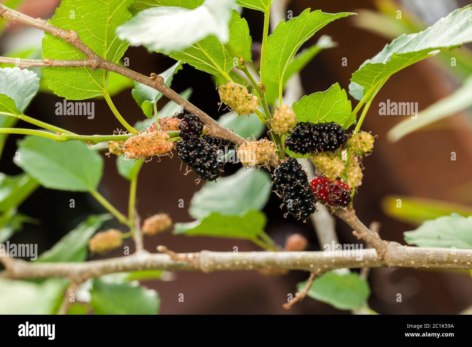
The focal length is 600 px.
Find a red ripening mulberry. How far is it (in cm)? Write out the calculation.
Position in the image: (147, 145)
Opposite edges: (122, 149), (173, 143)
Span in pixels = sqrt((173 - 122)^2 + (149 - 143)^2) = 51 px
Physical span ≈ 2.0 cm
Distance from the camera = focal length * physical span / span in pixels = 600 * 2.0 / 51 = 23.5 cm
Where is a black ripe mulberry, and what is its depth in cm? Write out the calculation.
Position in the image: (316, 137)
Opposite edges: (286, 140), (346, 135)
Span in pixels = sqrt((346 - 286)^2 + (140 - 135)^2) = 60 px
Physical span ≈ 2.4 cm
Distance from the camera = focal length * physical span / span in pixels = 600 * 2.4 / 60 = 24.0 cm
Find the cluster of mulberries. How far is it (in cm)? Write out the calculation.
Position in the image: (198, 149)
Opposite edges: (183, 118), (214, 180)
Span in pixels = sqrt((214 - 183)^2 + (180 - 118)^2) = 69 px
Physical span ≈ 2.7 cm
Distance from the camera = focal length * physical span / span in pixels = 600 * 2.7 / 69 = 23.5 cm
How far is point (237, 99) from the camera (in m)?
0.234
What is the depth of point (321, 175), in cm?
25.9
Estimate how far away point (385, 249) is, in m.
0.274
